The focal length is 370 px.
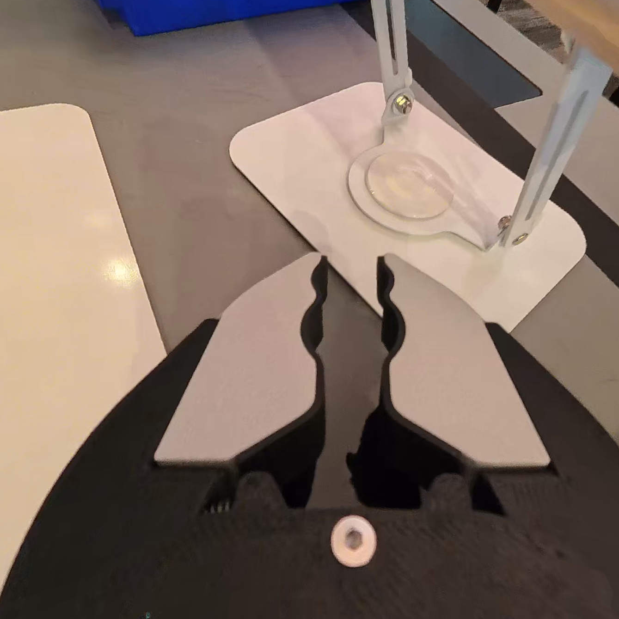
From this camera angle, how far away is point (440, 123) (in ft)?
0.941

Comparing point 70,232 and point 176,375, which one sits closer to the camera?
point 176,375

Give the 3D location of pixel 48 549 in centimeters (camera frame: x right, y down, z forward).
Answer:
(-3.5, 3.3, 5.9)

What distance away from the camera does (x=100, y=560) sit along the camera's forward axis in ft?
0.187

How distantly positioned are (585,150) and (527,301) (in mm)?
187

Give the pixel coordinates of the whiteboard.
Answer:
(8,246)

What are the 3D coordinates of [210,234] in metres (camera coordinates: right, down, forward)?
(-0.058, -0.046, 0.230)

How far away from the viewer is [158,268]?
0.218 m

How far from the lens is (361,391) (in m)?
0.190

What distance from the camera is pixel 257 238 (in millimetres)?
230

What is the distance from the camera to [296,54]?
32.7 cm

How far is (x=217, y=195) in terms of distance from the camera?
24.5 cm

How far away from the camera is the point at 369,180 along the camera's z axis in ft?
0.793

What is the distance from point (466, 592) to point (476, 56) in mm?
450

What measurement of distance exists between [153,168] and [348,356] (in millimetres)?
178

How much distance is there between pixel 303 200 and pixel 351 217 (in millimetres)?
34

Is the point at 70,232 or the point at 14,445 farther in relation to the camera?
the point at 70,232

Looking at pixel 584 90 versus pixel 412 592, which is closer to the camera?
pixel 412 592
